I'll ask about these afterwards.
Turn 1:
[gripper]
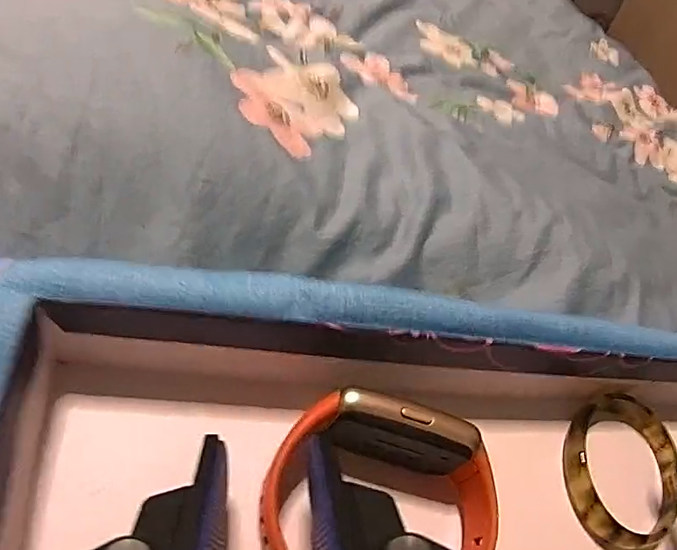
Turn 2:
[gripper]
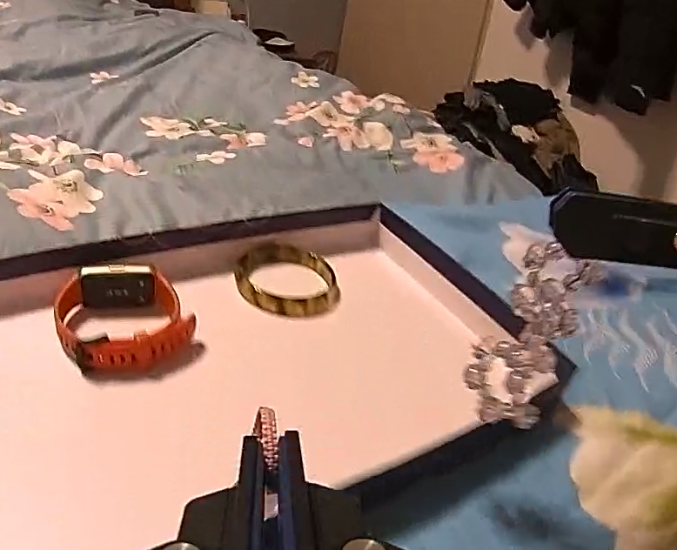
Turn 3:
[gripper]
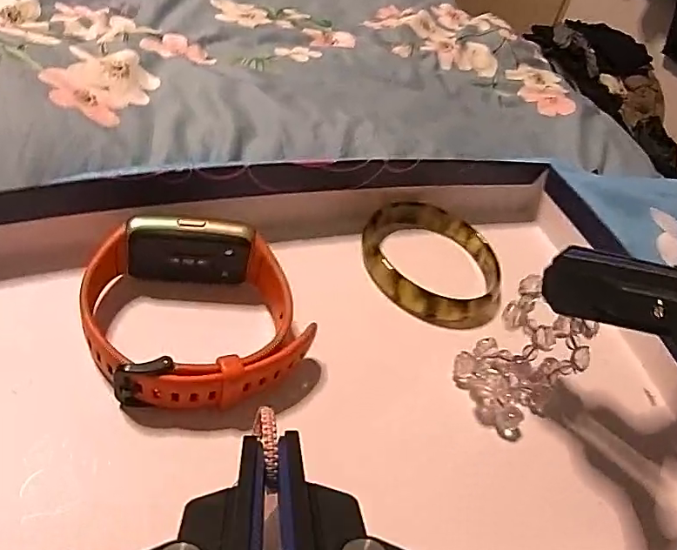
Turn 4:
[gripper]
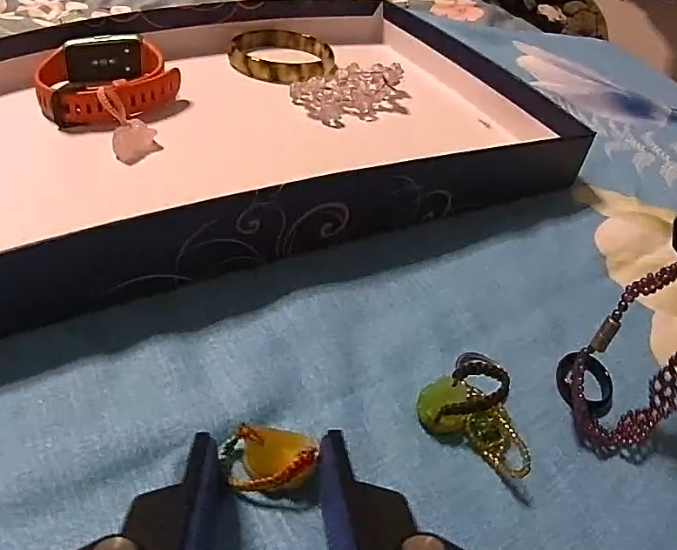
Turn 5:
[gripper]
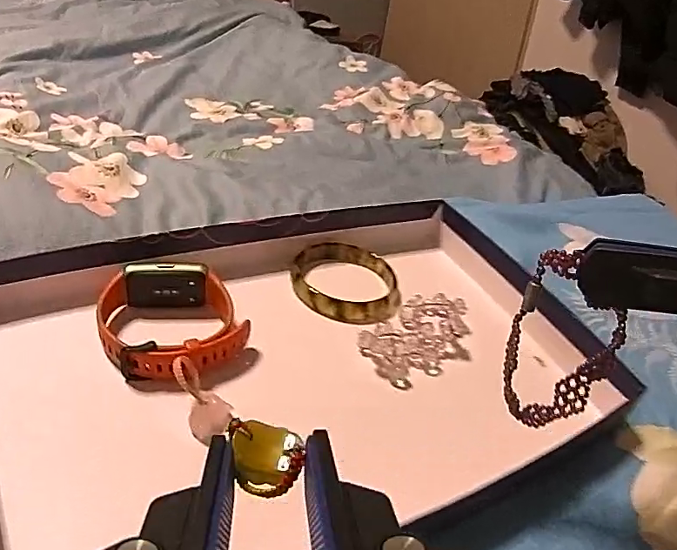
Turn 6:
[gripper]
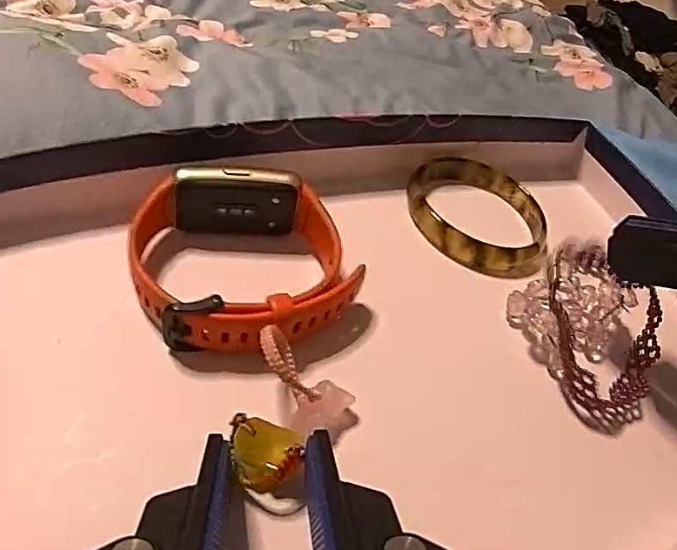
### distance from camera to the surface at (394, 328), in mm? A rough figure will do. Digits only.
170

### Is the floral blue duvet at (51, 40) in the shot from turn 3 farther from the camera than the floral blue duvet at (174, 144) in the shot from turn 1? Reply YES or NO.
YES.

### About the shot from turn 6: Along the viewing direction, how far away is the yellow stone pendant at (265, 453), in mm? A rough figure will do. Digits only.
122

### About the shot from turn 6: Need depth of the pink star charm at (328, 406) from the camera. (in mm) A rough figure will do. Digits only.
140

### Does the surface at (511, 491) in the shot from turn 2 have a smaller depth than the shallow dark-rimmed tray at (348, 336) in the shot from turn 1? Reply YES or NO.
NO.

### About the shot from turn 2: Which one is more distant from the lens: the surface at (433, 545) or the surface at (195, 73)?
surface at (195, 73)

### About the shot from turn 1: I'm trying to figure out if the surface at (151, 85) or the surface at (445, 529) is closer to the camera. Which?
surface at (445, 529)

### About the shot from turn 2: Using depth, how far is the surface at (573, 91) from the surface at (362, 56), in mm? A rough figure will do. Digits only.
1225

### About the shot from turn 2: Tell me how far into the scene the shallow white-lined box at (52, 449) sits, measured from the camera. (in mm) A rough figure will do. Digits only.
192

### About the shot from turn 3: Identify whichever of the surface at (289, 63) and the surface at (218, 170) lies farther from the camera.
surface at (289, 63)

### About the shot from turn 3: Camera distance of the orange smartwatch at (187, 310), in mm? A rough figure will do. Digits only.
173

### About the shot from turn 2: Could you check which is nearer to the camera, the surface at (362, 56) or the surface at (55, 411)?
surface at (55, 411)

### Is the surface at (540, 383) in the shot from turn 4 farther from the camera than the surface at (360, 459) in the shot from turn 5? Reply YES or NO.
NO.

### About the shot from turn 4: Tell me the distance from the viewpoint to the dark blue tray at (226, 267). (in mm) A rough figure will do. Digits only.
166

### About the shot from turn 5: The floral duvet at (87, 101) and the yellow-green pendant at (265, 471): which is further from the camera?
floral duvet

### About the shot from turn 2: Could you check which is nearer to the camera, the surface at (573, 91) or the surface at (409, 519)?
surface at (409, 519)

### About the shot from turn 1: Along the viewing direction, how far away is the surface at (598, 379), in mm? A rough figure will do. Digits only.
177

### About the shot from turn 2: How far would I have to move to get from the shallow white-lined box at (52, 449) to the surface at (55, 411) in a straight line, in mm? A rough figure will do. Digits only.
21

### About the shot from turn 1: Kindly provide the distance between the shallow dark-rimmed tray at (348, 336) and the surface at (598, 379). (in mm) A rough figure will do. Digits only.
100

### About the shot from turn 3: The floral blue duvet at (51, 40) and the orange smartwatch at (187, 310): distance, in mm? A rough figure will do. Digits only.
412

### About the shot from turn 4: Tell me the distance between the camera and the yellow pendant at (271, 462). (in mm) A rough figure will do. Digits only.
120

